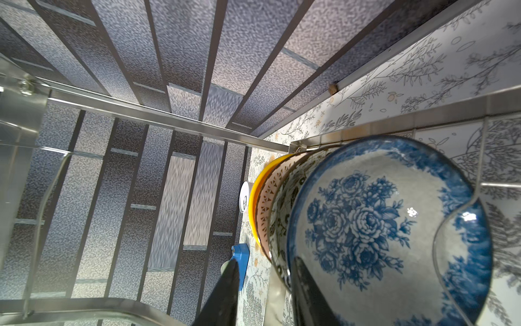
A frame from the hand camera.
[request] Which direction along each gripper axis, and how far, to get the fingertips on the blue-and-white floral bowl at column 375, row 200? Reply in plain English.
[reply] Looks like 8.1 cm right, 0.6 cm up and 4.6 cm forward.
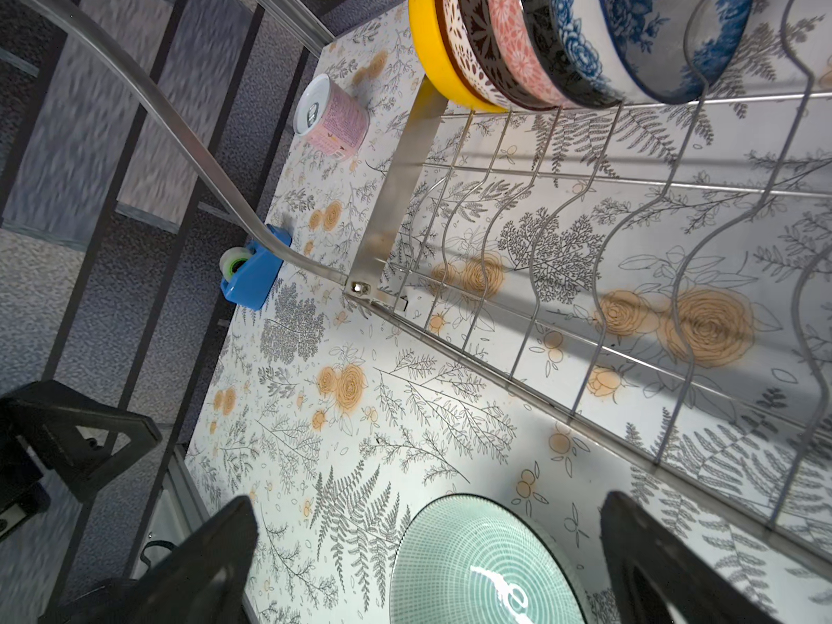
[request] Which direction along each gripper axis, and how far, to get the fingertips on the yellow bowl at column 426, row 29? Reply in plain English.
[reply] Looks like 0.2 cm left, 13.8 cm up and 20.0 cm forward.
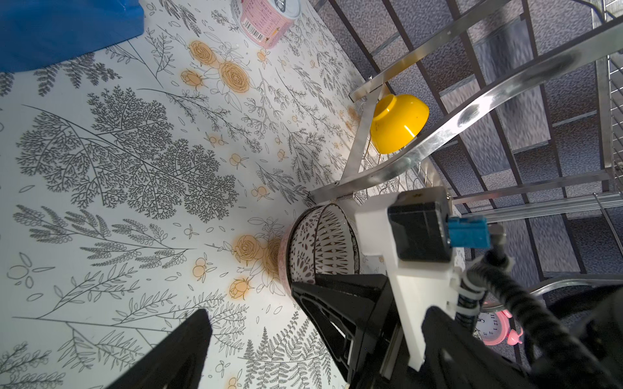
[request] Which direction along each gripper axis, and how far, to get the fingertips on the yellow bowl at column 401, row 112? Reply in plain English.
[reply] Looks like 14.4 cm right, 3.6 cm up and 31.8 cm forward.
